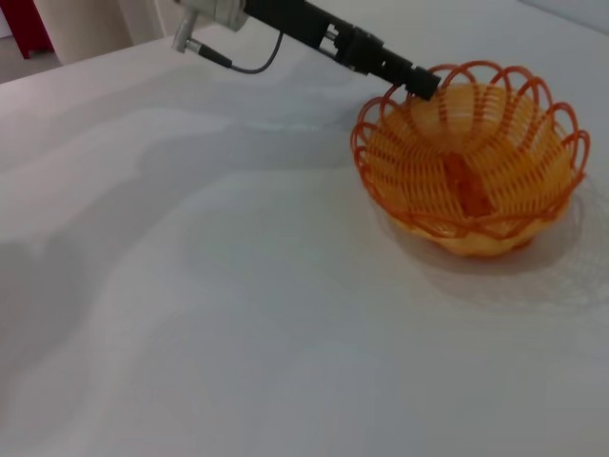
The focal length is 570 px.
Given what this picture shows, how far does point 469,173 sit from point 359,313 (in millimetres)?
133

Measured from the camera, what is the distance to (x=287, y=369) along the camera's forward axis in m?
0.284

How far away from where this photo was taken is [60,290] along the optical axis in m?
0.356

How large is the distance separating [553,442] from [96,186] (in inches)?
14.12

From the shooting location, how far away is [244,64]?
594mm

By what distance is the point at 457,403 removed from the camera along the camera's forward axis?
257 millimetres

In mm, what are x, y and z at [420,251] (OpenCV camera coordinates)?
(64, 13, 336)

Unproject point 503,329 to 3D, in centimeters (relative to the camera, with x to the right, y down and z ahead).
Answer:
(9.5, 4.9, 28.4)

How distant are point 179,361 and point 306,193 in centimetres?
15.1

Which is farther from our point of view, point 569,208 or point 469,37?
point 469,37

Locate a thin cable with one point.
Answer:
[274, 55]

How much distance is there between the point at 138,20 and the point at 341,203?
1.384m

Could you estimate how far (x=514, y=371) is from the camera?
0.869 ft

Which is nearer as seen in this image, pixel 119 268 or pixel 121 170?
pixel 119 268

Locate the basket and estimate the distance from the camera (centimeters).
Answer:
(495, 144), 38.6 centimeters

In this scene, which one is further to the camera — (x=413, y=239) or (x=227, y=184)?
(x=227, y=184)

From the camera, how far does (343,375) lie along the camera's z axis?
277mm

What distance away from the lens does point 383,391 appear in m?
0.266

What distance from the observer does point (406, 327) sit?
0.294 meters
